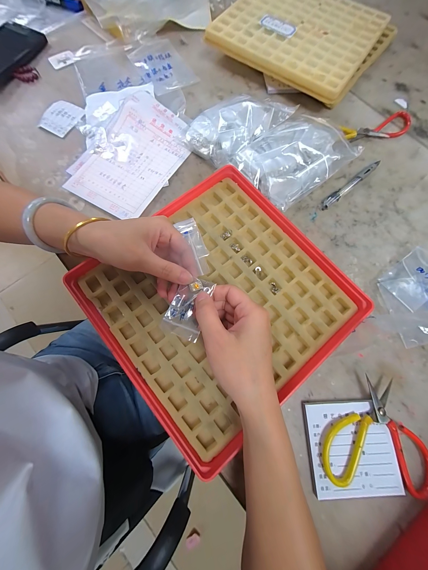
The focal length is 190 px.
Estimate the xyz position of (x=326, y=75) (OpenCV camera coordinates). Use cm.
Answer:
(18.4, -34.3, 31.5)

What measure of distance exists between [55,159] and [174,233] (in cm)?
28.2

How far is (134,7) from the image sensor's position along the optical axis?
13.34 inches

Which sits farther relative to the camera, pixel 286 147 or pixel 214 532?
pixel 214 532

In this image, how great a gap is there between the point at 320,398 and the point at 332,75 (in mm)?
502

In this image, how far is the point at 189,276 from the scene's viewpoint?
202mm

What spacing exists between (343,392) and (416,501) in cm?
12.4

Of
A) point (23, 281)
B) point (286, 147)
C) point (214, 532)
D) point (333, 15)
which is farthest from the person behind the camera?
point (23, 281)

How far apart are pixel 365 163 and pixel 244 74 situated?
0.28 meters

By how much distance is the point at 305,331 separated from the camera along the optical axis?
24.0 centimetres

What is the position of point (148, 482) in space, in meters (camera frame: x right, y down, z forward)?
(-0.121, 0.368, 0.358)

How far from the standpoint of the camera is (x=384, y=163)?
12.91 inches

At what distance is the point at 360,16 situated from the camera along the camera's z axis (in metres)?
0.36

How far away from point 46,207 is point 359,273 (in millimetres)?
413

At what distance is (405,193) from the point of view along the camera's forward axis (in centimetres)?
31.5

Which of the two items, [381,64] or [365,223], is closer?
[365,223]

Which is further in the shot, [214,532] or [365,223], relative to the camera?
[214,532]

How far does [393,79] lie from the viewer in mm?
374

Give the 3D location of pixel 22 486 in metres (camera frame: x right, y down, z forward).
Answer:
(-0.153, 0.160, 0.153)

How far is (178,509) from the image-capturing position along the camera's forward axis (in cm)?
35.7

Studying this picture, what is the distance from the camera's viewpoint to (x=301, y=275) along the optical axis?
0.839 feet

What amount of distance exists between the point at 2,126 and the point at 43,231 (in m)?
0.31

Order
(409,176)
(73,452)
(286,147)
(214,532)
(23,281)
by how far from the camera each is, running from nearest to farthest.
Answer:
(73,452), (286,147), (409,176), (214,532), (23,281)
